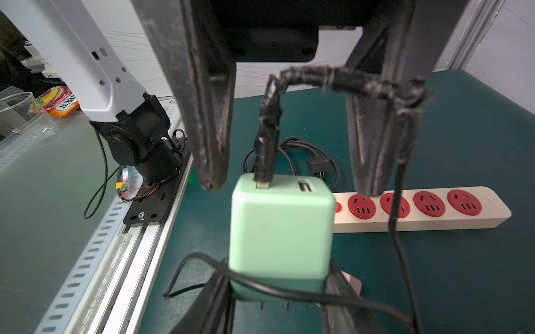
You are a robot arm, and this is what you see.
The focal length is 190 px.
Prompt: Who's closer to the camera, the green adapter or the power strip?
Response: the green adapter

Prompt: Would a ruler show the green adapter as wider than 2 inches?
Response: nope

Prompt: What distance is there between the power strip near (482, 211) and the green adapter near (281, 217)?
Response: 13.3 inches

